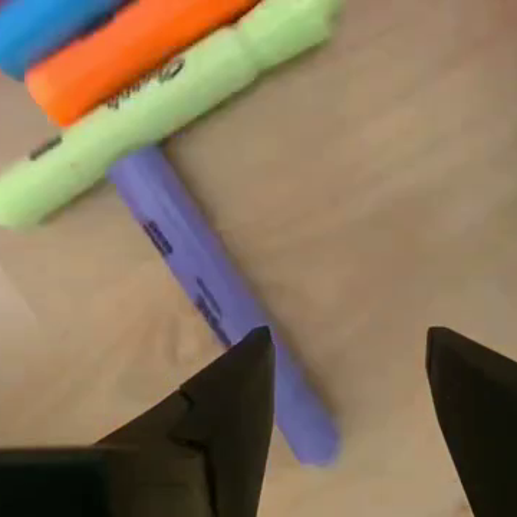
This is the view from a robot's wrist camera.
Question: With the gripper held still, toward which side of the image should the purple marker at (142, 174) be moved to come in line with it?
Answer: right

Question: Can you tell me which way the gripper should slide sideways to line up with the pale green marker at (286, 26)?
Answer: left

Question: Answer down or up: on screen, which way is the purple marker at (142, 174) from the pale green marker at (286, 26)?
Answer: down

